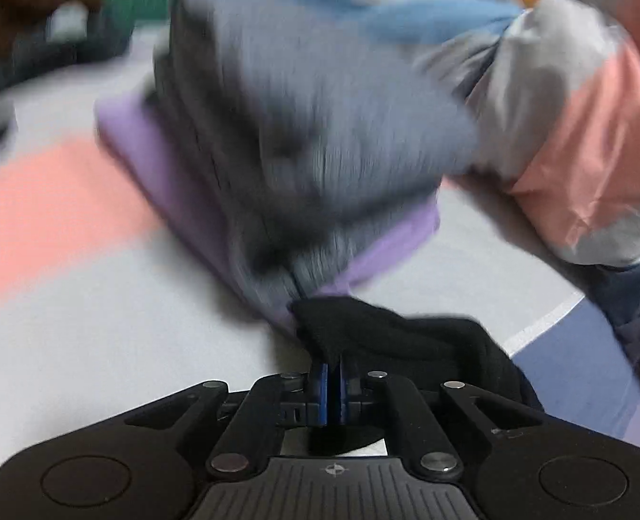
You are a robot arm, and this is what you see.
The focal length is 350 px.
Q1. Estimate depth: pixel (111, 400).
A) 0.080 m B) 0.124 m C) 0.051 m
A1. B)

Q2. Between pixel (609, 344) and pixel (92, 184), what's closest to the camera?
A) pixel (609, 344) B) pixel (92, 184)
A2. B)

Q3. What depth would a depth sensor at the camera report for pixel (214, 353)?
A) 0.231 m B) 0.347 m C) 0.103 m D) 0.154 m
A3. D)

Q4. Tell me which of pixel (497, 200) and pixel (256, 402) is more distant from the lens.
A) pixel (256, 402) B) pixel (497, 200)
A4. B)

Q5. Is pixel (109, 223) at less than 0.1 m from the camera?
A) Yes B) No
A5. B)

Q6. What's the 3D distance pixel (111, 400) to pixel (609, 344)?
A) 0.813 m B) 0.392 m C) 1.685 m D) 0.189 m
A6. B)

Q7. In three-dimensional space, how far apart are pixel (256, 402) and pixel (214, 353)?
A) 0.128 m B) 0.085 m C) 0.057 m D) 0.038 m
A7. B)

